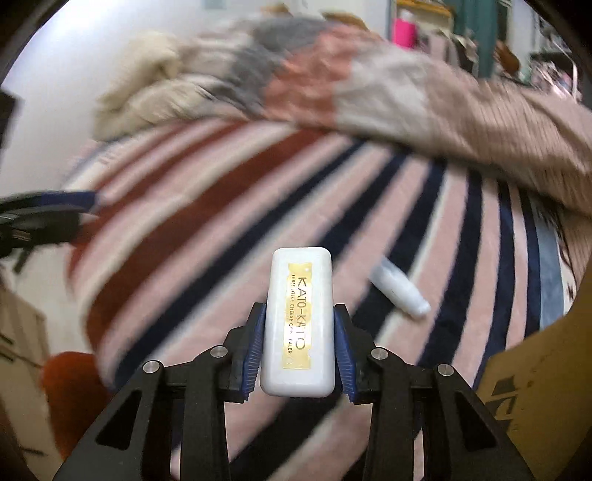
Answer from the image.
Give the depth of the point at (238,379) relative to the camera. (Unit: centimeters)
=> 6.6 centimeters
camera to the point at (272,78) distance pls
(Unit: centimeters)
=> 36.4 centimeters
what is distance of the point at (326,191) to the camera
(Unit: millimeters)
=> 265 millimeters
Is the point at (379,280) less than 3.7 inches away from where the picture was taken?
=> Nope
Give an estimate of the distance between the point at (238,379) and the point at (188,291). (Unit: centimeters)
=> 15.0 centimeters
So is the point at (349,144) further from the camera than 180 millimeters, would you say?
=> Yep
